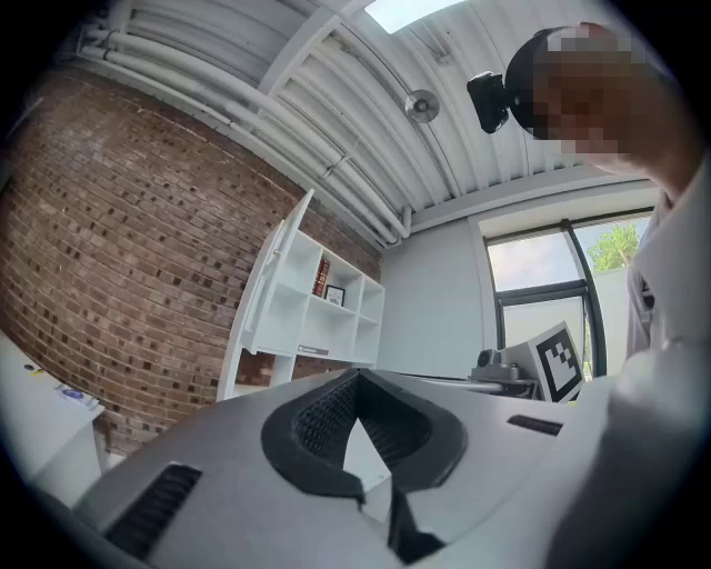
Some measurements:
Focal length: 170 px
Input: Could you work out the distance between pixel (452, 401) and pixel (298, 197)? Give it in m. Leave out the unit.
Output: 1.563
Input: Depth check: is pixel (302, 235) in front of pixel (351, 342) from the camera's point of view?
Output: yes
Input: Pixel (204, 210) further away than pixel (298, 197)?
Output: no
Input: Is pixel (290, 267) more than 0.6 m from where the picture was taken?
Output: yes
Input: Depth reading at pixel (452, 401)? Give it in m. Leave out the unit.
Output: 0.063
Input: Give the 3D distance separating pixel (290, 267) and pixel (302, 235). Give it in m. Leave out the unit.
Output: 0.213
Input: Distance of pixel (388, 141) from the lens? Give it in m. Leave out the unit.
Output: 1.163
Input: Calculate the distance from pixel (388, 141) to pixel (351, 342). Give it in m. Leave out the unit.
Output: 1.649
